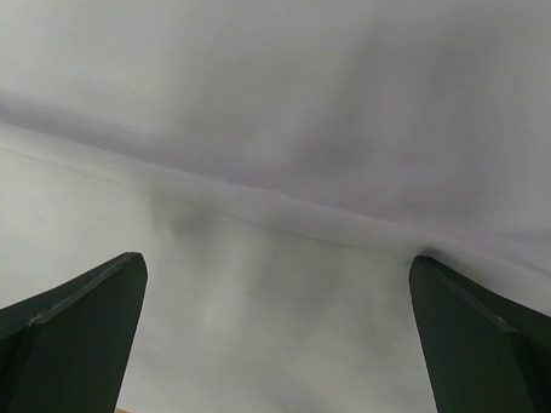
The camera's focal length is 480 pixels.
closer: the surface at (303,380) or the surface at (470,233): The surface at (470,233).
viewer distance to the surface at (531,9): 13.1 cm.
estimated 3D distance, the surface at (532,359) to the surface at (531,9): 10.2 cm.
